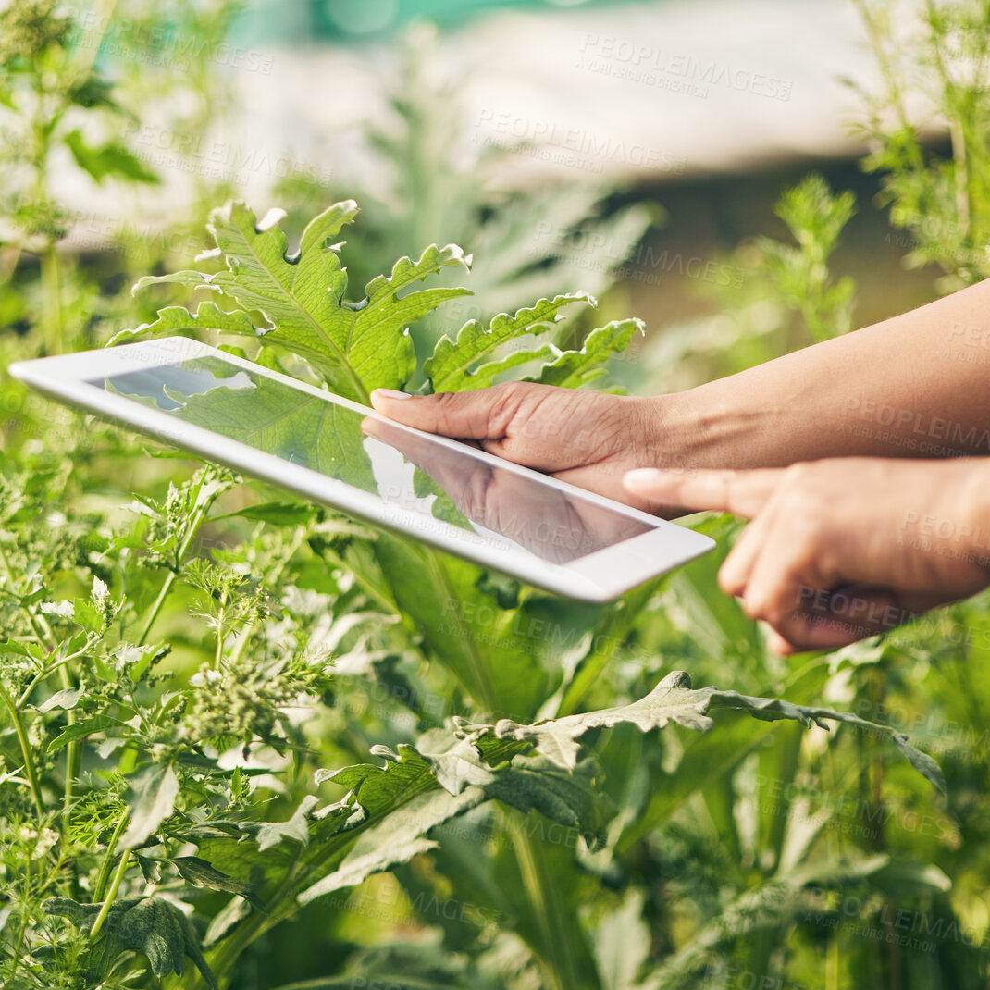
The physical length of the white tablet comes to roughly 22.4 centimeters.
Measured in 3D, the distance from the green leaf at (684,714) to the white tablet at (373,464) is 13.2 centimeters.
